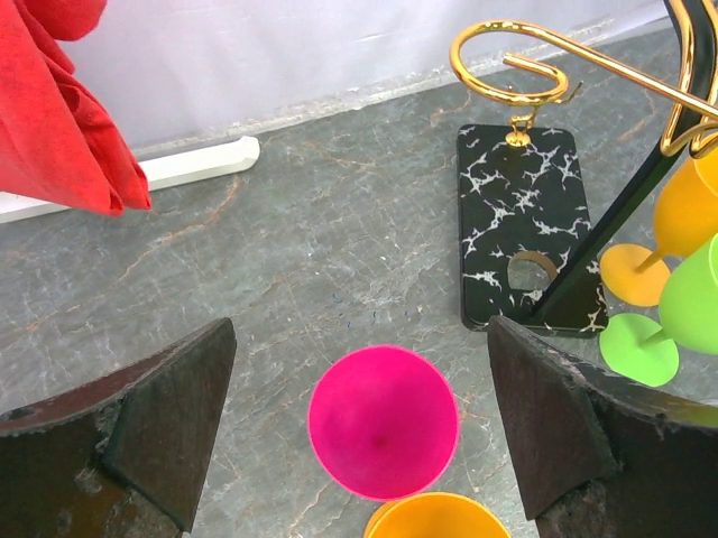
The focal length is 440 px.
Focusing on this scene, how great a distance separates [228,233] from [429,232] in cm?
22.4

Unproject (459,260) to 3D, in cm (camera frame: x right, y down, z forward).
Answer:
(10.0, -0.8, 46.9)

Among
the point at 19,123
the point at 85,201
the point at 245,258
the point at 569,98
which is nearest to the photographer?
the point at 19,123

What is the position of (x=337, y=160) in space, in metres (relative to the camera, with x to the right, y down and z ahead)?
(-0.035, -0.132, 0.536)

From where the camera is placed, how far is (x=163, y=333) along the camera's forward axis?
0.437 metres

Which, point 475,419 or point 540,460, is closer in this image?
point 540,460

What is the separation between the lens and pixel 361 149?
0.543 metres

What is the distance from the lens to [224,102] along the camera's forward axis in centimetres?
51.2

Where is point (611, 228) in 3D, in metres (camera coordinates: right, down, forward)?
(0.161, -0.026, 0.285)

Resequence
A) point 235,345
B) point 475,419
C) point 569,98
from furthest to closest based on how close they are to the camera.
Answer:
point 569,98 > point 475,419 > point 235,345

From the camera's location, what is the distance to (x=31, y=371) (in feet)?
1.379

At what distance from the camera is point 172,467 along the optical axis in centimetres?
9.9

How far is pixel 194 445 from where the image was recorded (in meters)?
0.112

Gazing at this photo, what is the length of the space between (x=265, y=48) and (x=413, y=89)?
0.206 m

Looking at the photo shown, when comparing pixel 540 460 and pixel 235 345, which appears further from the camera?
pixel 235 345

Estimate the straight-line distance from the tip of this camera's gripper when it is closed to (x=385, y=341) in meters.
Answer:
0.286

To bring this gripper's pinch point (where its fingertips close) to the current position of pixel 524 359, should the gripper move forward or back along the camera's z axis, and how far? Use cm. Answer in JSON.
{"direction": "back", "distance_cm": 3.6}

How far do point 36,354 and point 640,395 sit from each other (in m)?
0.517

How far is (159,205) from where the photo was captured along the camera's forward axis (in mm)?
508

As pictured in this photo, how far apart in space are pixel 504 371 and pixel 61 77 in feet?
0.844

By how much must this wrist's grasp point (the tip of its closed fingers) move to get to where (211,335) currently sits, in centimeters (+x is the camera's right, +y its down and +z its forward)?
(-4.2, 0.0, -2.4)

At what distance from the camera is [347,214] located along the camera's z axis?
499 millimetres

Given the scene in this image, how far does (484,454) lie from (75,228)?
1.628 ft

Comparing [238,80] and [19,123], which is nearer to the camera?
[19,123]

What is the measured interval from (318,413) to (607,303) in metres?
0.341

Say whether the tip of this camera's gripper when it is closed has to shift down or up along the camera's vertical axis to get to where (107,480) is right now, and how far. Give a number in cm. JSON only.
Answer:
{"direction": "down", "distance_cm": 1.7}

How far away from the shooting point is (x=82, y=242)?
0.487m
